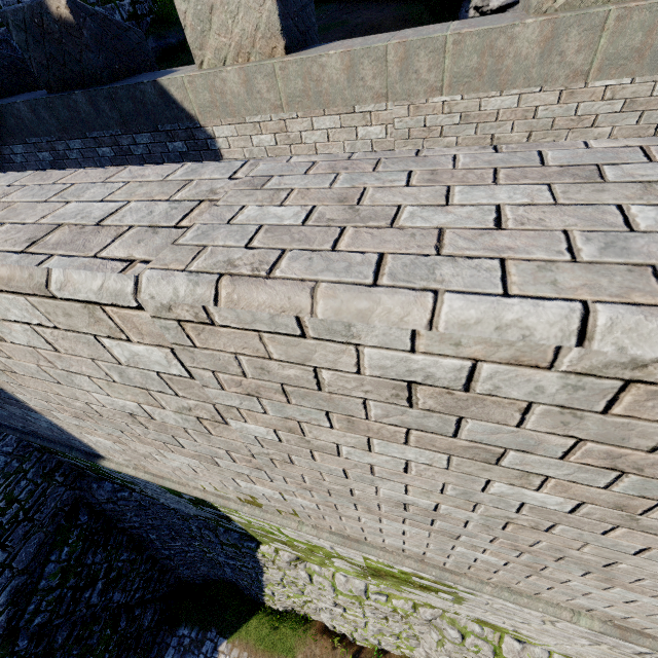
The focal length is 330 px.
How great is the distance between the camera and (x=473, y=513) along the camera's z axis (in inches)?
56.4

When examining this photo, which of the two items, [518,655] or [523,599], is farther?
[518,655]

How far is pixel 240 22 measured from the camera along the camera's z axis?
12.9 feet

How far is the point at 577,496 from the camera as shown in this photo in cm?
105

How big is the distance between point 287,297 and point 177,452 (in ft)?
6.48

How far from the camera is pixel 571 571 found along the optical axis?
1.60 m

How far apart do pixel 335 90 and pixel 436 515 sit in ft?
14.5

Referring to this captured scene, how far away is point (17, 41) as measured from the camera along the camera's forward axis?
491 cm

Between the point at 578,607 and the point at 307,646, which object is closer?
the point at 578,607

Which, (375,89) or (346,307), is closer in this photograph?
(346,307)

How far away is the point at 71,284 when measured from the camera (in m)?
1.08

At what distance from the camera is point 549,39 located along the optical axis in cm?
309

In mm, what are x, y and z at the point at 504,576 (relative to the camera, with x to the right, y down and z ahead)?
(1090, 1537, 2045)

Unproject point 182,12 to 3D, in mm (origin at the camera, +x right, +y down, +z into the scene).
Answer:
(-1797, -3878, 4035)

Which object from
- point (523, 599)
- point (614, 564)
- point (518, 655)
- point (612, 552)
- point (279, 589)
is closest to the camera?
point (612, 552)

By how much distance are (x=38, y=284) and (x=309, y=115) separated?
13.3 feet

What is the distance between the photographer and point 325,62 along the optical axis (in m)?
3.73

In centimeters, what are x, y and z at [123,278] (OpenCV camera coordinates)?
(-63, -16, 100)

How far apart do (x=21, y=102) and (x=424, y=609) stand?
13518mm

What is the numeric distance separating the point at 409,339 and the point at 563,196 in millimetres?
637

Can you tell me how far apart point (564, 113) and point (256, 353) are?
4315 mm

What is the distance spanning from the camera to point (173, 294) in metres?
0.94

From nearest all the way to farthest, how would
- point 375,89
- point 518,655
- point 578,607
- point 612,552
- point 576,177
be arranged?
point 576,177
point 612,552
point 578,607
point 375,89
point 518,655
